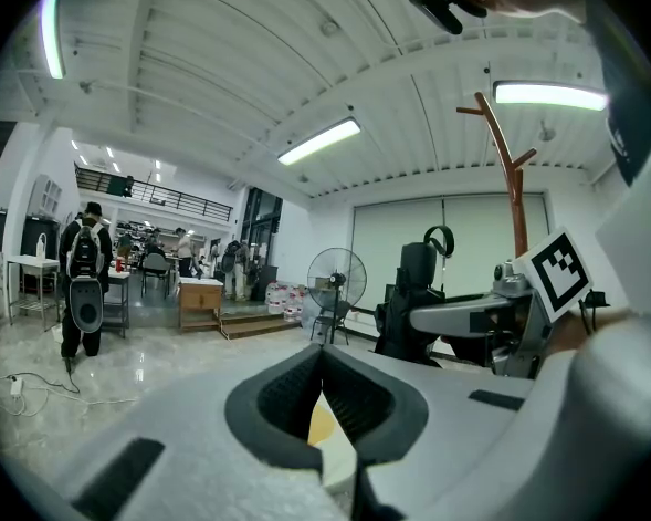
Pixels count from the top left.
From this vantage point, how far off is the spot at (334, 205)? 12.4 ft.
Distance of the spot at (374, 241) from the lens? 10.7 ft.
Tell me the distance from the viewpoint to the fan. 6.7 ft.
